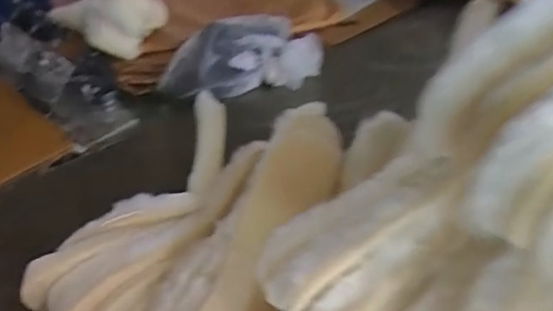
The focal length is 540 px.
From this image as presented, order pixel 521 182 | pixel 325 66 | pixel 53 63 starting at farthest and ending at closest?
pixel 325 66
pixel 53 63
pixel 521 182

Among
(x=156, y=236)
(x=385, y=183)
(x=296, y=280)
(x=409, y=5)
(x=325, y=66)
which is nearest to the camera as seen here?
(x=296, y=280)

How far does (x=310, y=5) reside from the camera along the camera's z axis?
3.129ft

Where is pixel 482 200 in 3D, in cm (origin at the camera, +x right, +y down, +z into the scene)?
(7.8, 1.7, 21.2)

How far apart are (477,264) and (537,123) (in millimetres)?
112

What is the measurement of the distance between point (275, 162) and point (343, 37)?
0.51 m

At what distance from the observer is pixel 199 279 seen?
42.2cm

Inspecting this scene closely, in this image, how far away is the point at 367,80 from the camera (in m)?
0.87

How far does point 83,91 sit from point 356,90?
418 millimetres

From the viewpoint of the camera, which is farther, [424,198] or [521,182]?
[424,198]

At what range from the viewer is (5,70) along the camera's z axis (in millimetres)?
842

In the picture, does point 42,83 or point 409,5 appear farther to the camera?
point 409,5

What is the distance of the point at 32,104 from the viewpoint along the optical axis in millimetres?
780

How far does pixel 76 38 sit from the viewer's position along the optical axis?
74.0 centimetres

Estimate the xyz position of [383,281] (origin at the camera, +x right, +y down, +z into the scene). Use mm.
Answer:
(57, 68, 298)

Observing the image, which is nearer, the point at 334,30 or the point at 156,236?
the point at 156,236

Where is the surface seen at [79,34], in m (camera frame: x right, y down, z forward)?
(-0.283, -0.174, 0.754)

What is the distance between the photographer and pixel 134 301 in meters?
0.44

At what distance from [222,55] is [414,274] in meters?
0.56

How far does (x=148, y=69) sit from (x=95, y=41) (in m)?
0.09

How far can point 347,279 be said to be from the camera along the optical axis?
0.30 metres

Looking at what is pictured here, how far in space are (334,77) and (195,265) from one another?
1.608ft

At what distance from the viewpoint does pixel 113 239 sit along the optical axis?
0.48 metres
